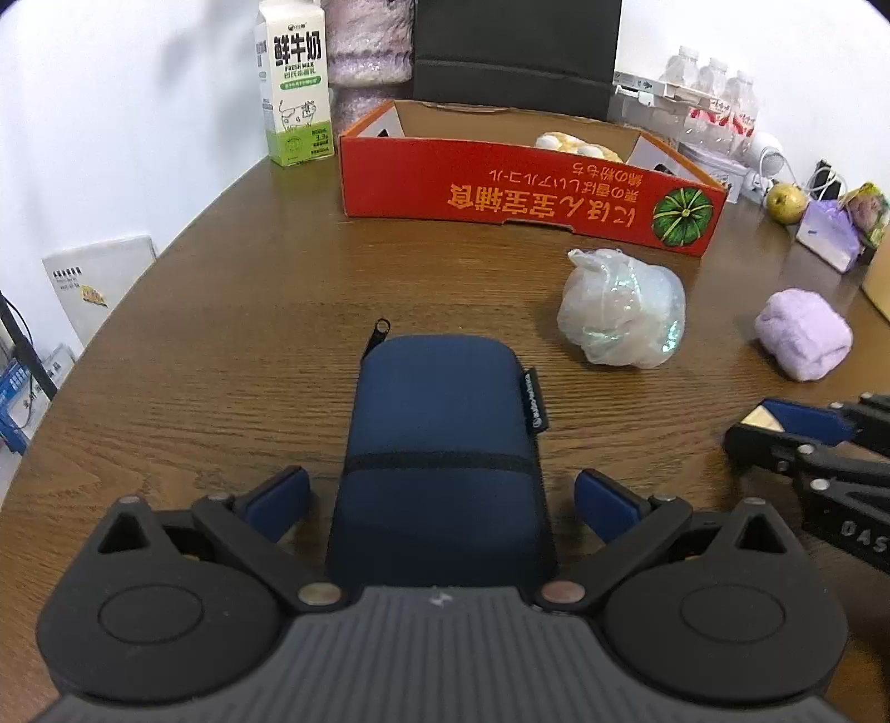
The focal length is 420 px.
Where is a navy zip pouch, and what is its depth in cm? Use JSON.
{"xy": [445, 412], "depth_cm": 14.8}
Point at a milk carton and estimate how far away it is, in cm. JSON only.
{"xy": [295, 84], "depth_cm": 38.0}
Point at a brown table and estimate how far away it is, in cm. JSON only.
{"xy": [223, 345], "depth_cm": 21.1}
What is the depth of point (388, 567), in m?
0.112
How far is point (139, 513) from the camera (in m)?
0.072
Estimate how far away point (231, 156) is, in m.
0.576
